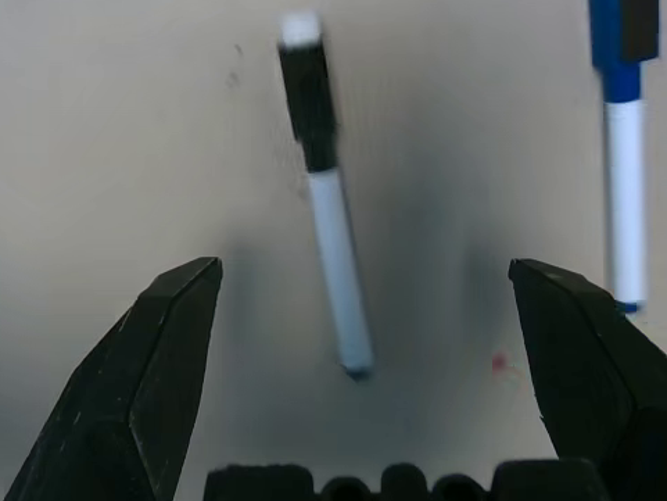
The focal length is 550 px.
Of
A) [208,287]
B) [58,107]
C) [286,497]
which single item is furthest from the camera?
[58,107]

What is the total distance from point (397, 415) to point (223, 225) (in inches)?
3.85

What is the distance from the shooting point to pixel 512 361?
201 mm

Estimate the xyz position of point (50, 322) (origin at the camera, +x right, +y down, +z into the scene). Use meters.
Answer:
(-0.090, 0.023, 0.169)

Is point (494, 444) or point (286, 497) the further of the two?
point (494, 444)

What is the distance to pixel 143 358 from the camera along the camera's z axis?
0.083 m

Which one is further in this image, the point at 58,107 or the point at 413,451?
the point at 413,451

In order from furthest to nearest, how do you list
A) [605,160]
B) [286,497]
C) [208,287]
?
[605,160]
[208,287]
[286,497]

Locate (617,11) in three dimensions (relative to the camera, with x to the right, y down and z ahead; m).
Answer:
(0.078, -0.066, 0.150)

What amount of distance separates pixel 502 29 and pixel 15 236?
0.151 metres

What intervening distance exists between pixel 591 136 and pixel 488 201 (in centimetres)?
3.6

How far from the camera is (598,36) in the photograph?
0.503 ft

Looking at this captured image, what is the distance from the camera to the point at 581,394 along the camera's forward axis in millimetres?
93

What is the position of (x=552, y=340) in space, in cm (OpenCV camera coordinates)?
(4.2, 1.7, 10.6)

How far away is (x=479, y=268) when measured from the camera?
18.2cm

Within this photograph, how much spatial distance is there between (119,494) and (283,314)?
0.103m

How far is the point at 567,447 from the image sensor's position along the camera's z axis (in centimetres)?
9.6

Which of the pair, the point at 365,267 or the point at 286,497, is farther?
the point at 365,267

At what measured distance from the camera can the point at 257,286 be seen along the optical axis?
0.570ft

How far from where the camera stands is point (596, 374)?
0.088m

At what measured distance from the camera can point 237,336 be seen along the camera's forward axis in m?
0.180

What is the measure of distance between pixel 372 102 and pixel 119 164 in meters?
0.074

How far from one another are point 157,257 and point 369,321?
7.2 centimetres
